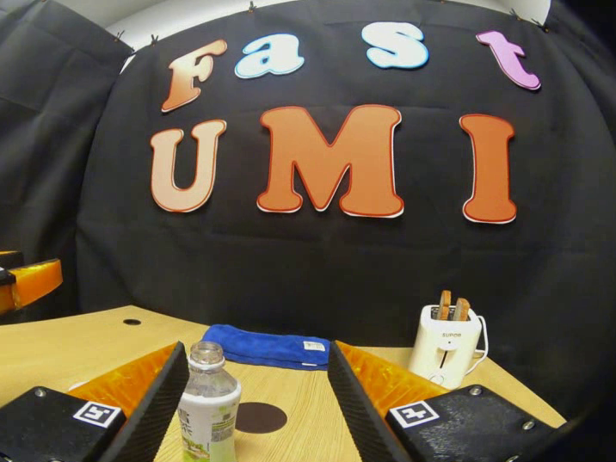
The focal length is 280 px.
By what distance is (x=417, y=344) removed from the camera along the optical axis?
485 millimetres

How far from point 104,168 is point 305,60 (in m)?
1.031

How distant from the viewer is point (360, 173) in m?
0.704

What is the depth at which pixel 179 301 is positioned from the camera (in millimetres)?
840

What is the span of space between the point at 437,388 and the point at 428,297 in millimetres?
638

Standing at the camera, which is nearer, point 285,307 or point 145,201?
point 285,307

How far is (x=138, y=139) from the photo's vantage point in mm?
976

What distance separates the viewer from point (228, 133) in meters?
0.840

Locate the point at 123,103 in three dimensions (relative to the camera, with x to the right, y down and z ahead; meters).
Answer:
(-0.923, -0.768, 1.056)

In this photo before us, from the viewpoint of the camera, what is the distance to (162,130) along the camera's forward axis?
949mm

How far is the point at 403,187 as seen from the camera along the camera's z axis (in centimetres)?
67.4

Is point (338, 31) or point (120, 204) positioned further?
point (120, 204)

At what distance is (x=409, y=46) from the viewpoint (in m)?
0.710

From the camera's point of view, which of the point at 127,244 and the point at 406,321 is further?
the point at 127,244

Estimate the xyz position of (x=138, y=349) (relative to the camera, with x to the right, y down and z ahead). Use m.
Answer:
(-0.406, 0.344, 0.533)

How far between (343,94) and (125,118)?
3.438ft

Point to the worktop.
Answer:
(298, 461)

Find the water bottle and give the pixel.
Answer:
(209, 411)

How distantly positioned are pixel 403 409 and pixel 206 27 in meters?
1.706
